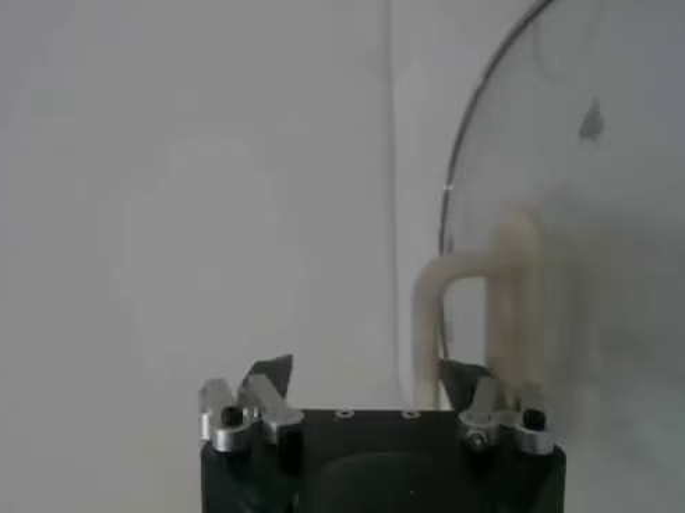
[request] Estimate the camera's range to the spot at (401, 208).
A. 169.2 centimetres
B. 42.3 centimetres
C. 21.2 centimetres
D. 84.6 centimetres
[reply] B
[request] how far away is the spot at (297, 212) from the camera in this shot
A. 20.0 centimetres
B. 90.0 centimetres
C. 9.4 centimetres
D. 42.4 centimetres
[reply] D
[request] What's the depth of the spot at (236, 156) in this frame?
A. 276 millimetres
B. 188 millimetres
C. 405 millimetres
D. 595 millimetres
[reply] C
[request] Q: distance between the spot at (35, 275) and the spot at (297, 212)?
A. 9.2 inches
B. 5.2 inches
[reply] A
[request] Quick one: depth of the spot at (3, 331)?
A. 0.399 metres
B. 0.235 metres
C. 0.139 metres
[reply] A
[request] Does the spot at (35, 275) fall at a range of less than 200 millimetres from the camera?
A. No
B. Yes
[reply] A
